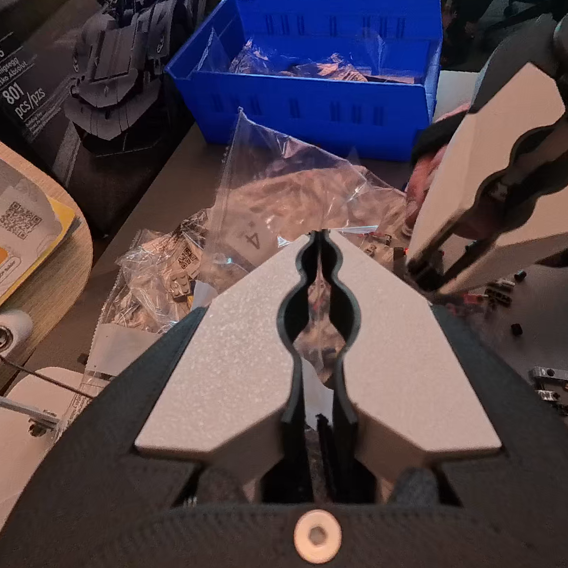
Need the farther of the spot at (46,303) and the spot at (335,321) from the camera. spot at (46,303)
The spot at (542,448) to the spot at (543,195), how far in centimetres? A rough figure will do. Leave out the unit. 10
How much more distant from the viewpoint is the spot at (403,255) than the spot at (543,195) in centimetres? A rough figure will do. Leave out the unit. 22
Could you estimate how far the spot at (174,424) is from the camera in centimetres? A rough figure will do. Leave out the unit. 7
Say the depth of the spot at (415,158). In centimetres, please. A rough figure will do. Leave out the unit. 19
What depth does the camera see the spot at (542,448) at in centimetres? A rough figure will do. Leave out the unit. 6
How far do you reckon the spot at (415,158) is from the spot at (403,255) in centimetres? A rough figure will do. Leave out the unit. 17
